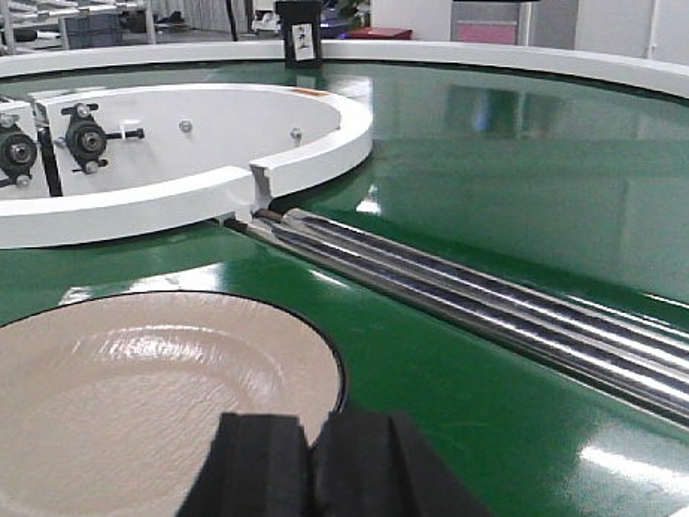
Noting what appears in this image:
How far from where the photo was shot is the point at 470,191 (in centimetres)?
75.8

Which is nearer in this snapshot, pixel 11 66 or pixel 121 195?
pixel 121 195

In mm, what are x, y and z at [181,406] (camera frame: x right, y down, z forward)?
(-84, 76, 374)

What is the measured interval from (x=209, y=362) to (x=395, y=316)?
0.510ft

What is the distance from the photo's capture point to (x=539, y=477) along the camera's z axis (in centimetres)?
35.3

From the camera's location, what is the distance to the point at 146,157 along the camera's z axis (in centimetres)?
115.0

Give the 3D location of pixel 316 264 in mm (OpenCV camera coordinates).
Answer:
(-23, 5, 609)

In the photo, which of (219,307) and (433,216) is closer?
(219,307)

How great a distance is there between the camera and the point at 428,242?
641mm

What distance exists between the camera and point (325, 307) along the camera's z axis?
1.726 ft

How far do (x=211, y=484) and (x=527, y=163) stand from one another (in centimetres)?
79.7

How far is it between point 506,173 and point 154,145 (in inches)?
23.22

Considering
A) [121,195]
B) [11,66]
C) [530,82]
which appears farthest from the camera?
[11,66]

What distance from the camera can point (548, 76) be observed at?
1.301m

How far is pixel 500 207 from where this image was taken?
709mm

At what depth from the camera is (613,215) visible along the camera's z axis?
68.1 centimetres

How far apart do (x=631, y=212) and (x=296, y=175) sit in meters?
0.317

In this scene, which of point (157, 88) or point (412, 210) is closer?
point (412, 210)

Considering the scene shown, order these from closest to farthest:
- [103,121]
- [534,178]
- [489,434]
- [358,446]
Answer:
[358,446]
[489,434]
[534,178]
[103,121]

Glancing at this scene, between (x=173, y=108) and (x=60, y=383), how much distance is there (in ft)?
2.701

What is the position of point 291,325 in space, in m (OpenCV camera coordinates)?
(-0.029, 0.037, 0.400)

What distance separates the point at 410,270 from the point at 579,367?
0.565 feet

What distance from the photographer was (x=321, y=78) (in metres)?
1.400
